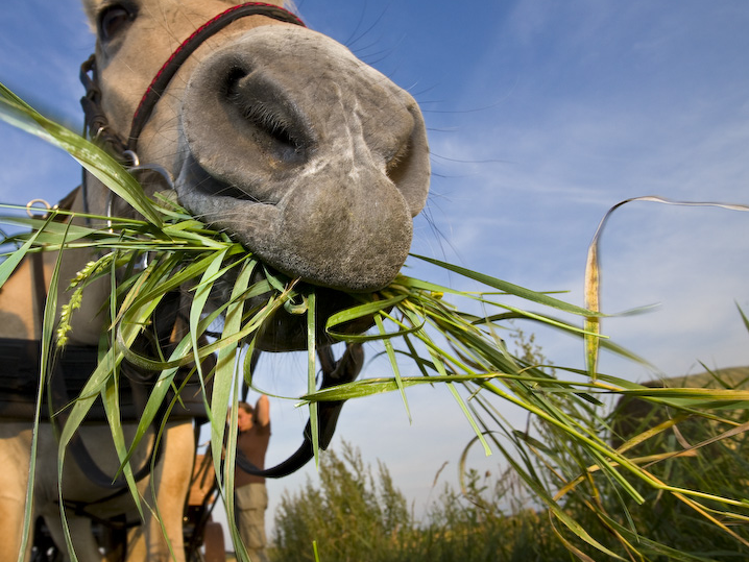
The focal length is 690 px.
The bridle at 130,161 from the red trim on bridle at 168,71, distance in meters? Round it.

About 0.10 meters apart.

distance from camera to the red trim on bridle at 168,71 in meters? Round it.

Maybe 0.69 meters.

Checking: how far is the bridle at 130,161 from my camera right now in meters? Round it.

Somewhere near 0.68 meters.

